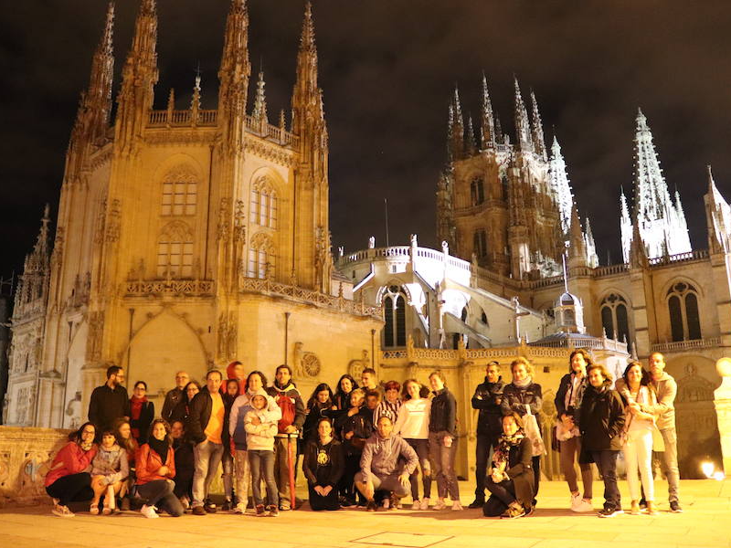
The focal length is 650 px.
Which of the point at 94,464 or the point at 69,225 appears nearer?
the point at 94,464

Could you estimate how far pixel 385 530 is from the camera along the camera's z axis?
6774 mm

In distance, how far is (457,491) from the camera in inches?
363

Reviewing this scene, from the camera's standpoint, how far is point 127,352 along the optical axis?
21.9m

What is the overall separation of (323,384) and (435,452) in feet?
6.54

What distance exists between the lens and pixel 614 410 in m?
8.07

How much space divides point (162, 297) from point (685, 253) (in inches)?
1357

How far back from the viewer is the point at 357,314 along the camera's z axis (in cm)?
2562

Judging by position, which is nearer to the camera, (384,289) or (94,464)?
(94,464)

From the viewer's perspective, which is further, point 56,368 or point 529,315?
point 529,315

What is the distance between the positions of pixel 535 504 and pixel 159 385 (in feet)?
52.5

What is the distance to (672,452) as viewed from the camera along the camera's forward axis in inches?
328

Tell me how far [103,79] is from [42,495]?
2306cm

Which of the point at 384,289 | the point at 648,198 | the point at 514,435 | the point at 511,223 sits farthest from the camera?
the point at 648,198

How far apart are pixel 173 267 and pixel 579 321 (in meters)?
24.1

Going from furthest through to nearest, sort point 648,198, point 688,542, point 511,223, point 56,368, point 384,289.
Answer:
point 648,198, point 511,223, point 384,289, point 56,368, point 688,542

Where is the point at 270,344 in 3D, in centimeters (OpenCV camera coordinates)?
(-328, 243, 2246)

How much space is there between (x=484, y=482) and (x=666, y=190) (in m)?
69.1

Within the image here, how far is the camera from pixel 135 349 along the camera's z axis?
2198 cm

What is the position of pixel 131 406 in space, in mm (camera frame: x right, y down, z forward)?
(-3573, 2027, 9962)

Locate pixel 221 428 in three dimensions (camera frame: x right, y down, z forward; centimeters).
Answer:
(-208, 224, 944)

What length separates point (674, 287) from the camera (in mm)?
42960

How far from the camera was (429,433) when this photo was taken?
9848 millimetres
